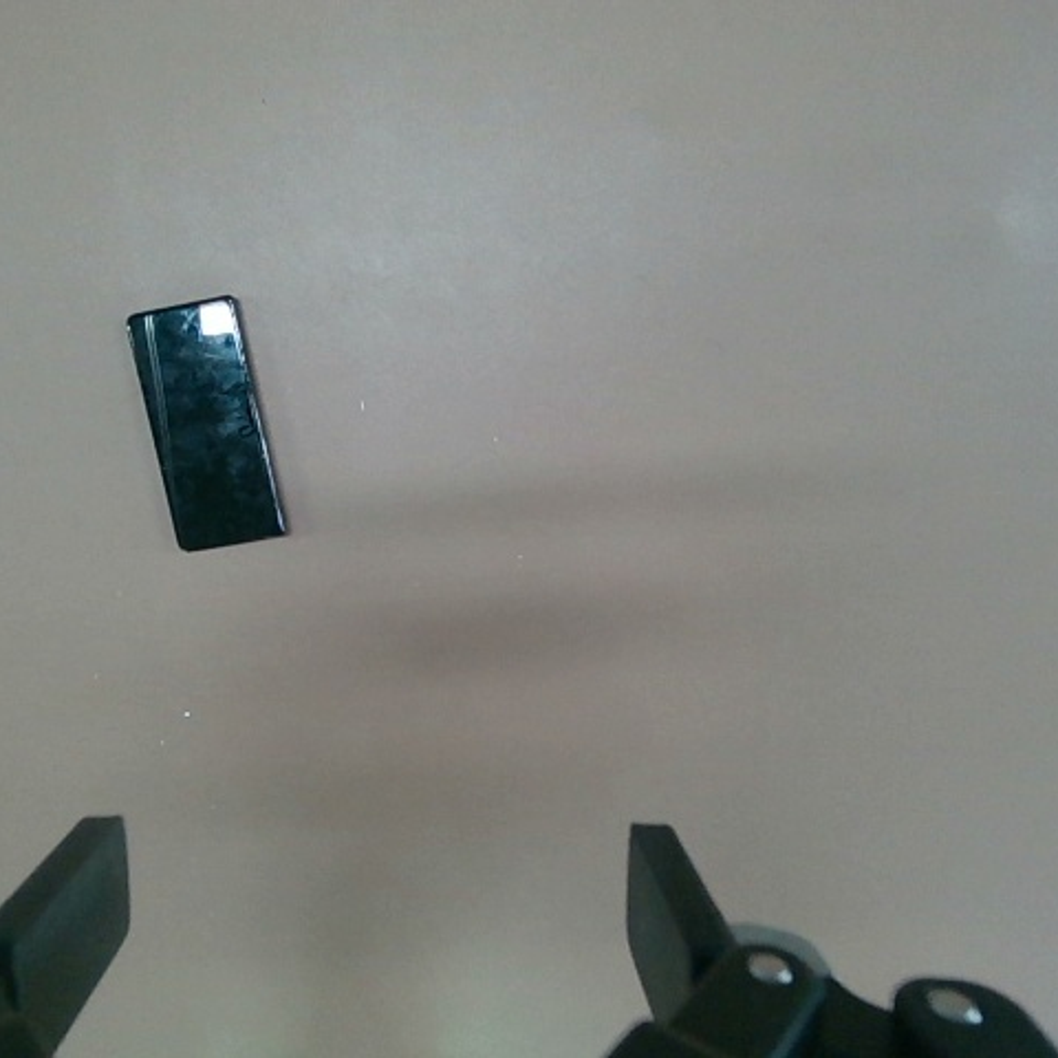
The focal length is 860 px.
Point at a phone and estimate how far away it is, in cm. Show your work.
Position in the image: (188, 347)
Opposite edges: (180, 304), (232, 543)
Span in pixels = sqrt((232 - 180)^2 + (543 - 304)^2) = 245 px
Actual span: about 15.8 cm
Depth = focal length * actual span / span in pixels = 860 * 15.8 / 245 = 55.5 cm
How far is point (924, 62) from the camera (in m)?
0.51
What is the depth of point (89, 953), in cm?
13.5
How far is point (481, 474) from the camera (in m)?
0.56
